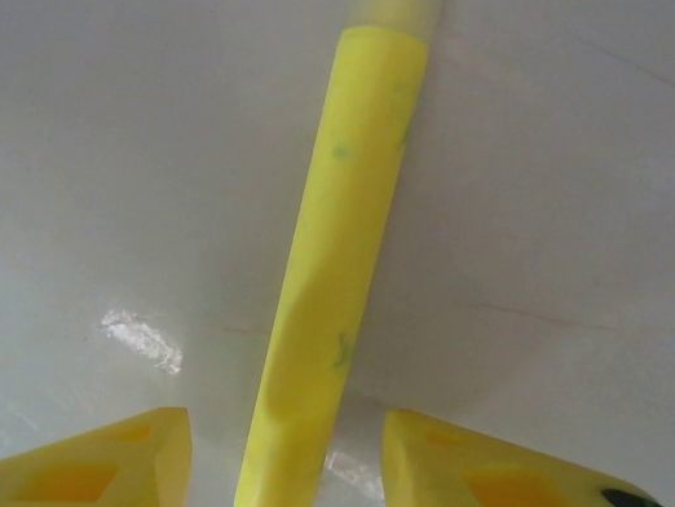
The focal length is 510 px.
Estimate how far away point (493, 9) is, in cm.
8.7
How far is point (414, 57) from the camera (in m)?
0.085
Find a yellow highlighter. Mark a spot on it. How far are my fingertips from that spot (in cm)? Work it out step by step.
Where the fingertips would meet: at (286, 432), depth ≈ 9.4 cm
Yellow highlighter: at (380, 57), depth ≈ 8.4 cm
Ahead = object depth - fingertip depth = 8.4 - 9.4 = -1.0 cm
Right of the fingertips ≈ 1.6 cm
Down from the fingertips ≈ -6.6 cm
Straight-line distance = sqrt(ahead^2 + right^2 + down^2) = sqrt((-1.0)^2 + 1.6^2 + (-6.6)^2) = 6.9 cm
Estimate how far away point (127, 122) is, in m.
0.100
